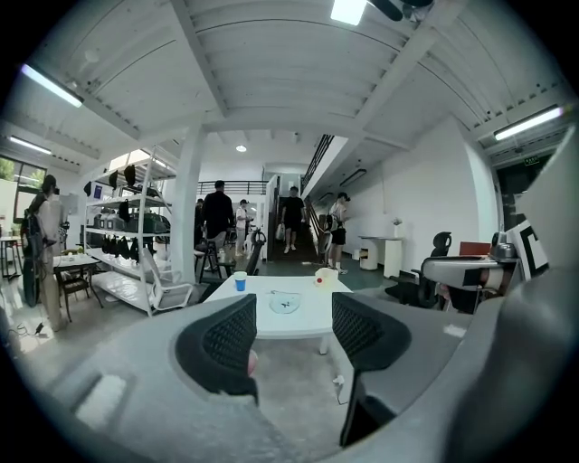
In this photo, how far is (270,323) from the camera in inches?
17.83

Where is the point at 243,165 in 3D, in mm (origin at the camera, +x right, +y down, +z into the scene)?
(-2230, -2896, 5785)

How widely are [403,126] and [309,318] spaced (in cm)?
285.2

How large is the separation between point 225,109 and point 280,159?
4.741 meters

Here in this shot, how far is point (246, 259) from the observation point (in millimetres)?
3627

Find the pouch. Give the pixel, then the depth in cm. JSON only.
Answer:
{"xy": [287, 303], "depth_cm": 53.3}

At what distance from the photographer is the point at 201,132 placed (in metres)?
1.506

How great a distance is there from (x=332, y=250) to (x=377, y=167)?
7.758 feet

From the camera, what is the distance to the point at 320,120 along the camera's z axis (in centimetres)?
160.8

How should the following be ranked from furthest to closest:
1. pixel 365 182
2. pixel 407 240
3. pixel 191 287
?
1. pixel 365 182
2. pixel 407 240
3. pixel 191 287

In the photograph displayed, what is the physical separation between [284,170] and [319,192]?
6.698ft

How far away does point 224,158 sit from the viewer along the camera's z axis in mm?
5637

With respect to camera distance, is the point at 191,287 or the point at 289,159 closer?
the point at 191,287

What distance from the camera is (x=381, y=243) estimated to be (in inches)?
110.34

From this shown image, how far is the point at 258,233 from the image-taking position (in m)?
1.370

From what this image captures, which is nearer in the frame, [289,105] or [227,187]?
[289,105]

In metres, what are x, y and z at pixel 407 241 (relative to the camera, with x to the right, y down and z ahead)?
(2.163, 0.269, 2.108)

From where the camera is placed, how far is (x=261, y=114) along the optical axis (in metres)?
1.548
